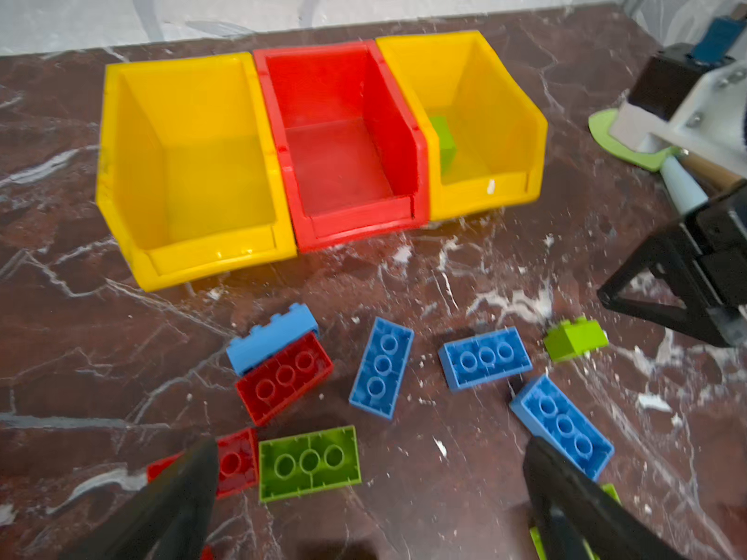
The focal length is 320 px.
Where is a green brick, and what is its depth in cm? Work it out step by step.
Pixel: (301, 467)
Opposite edges: (259, 472), (358, 455)
Apparent span = √((358 - 259)² + (472 - 455)²) = 100 px
Real span ≈ 6.4 cm
Depth = focal length × real span / apparent span = 320 × 6.4 / 100 = 20.5 cm
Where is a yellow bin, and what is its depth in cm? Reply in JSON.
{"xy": [192, 203], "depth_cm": 30.6}
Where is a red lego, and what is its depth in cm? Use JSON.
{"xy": [295, 370], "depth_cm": 23.6}
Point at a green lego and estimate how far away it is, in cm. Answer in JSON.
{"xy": [578, 337], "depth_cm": 25.1}
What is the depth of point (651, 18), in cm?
57.3
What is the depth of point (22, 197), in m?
0.295
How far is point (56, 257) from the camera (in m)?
0.273
